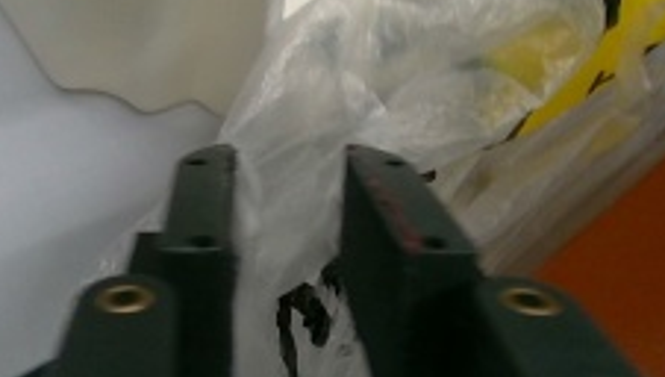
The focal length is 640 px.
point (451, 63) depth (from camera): 121 mm.
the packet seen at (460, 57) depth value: 122 mm.
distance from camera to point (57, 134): 141 mm.
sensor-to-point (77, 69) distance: 138 mm.
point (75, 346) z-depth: 60 mm.
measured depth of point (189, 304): 75 mm.
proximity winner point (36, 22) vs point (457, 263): Point (457, 263).
